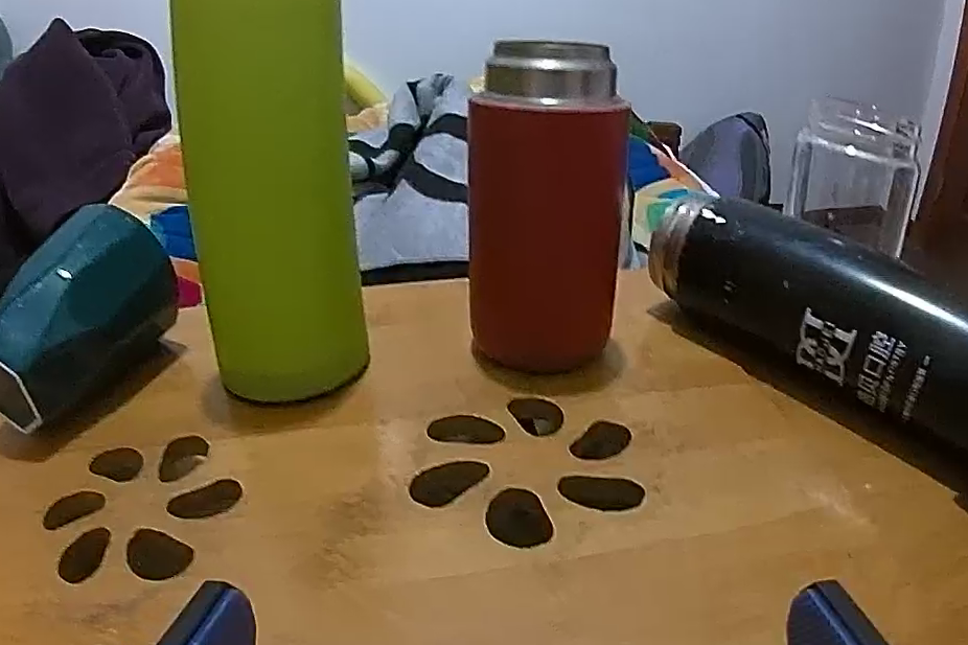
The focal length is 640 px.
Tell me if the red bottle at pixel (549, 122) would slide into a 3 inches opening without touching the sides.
Yes.
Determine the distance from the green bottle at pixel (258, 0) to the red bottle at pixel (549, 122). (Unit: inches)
4.1 inches.
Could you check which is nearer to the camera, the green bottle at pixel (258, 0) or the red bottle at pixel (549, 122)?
The green bottle.
